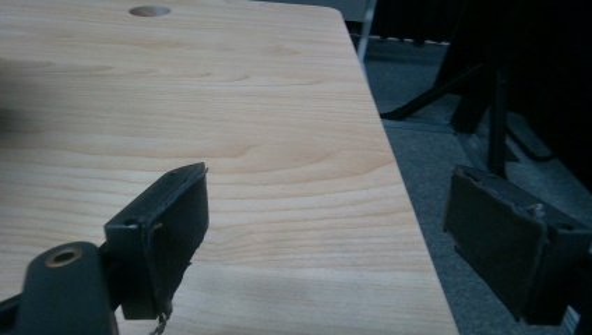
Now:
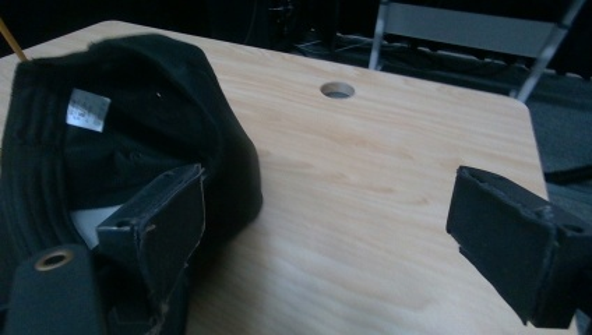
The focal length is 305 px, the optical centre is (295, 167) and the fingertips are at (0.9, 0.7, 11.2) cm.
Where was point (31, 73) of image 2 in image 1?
out of view
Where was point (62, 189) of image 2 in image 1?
out of view
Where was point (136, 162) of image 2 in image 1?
out of view
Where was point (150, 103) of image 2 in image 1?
out of view
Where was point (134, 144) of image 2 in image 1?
out of view
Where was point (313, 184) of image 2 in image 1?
[112, 81]
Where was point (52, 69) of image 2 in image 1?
out of view
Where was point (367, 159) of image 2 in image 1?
[182, 55]
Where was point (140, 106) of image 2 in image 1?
out of view
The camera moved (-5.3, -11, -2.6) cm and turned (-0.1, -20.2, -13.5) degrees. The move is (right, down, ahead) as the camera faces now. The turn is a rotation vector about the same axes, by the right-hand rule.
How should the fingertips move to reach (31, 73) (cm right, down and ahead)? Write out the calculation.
Same point in image 1: out of view, so can't triangulate
Estimated depth ≈ 23.1 cm
Right of the camera ≈ -20.2 cm
Down from the camera ≈ -7.2 cm
From the fingertips = (right, down, depth) − fingertips = (-20.2, -7.2, 23.1) − (0.9, 0.7, 11.2) = (-21.1, -7.9, 11.9) cm
If I closed now, would that point be between the fingertips? no
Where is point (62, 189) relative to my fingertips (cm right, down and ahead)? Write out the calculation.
Same point in image 1: out of view, so can't triangulate
Estimated depth ≈ 23.7 cm
Right of the camera ≈ -18.4 cm
Down from the camera ≈ 1.7 cm
From the fingertips = (right, down, depth) − fingertips = (-18.4, 1.7, 23.7) − (0.9, 0.7, 11.2) = (-19.3, 1.0, 12.5) cm
If I closed now, would that point be between the fingertips? no
